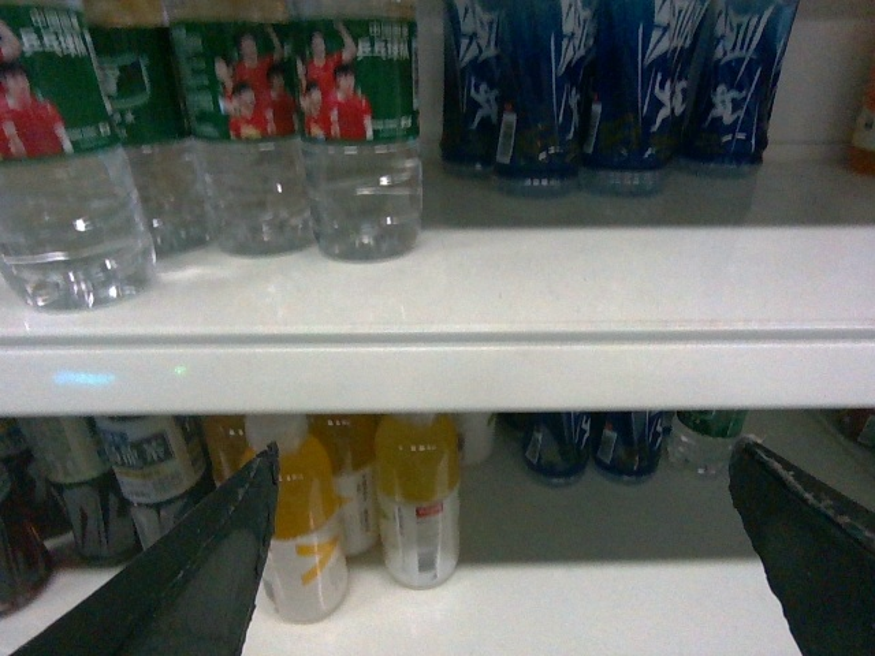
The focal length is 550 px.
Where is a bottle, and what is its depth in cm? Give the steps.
Position in the image: (417, 444)
Edge pixels: (379, 501), (458, 501)
Size in pixels = 458 - 379 = 79 px
Real size ≈ 6.1 cm
Depth = focal length · real size / size in pixels = 550 · 6.1 / 79 = 42.5 cm
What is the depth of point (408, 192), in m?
0.292
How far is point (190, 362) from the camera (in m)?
0.230
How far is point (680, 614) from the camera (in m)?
0.446
